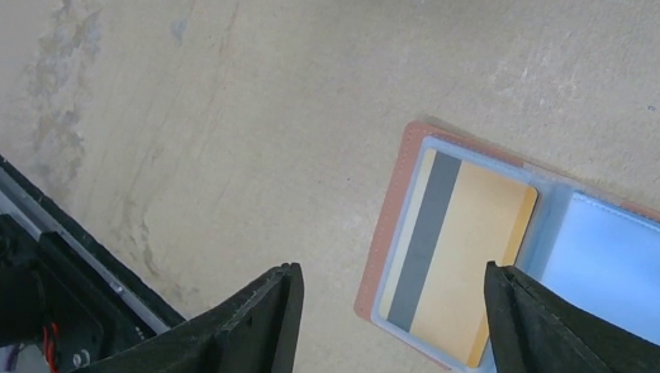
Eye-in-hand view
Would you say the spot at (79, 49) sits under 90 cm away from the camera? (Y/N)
Y

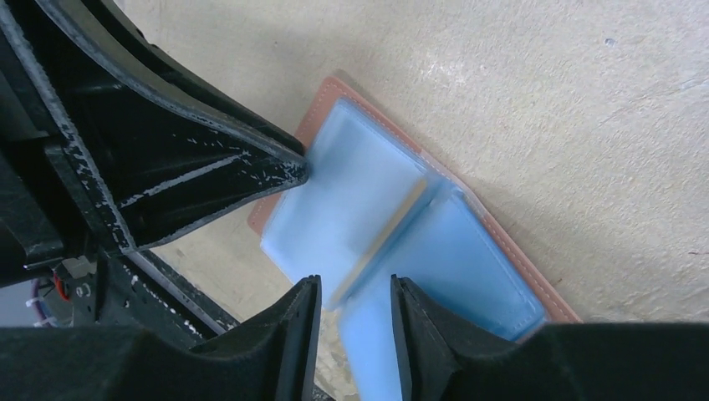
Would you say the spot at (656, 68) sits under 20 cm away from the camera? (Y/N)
Y

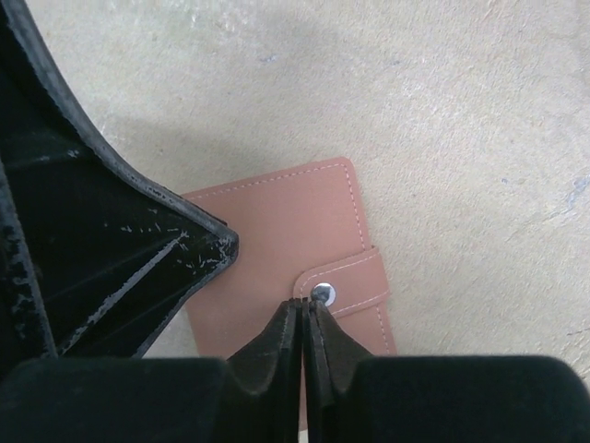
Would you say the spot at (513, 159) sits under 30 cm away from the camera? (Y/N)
Y

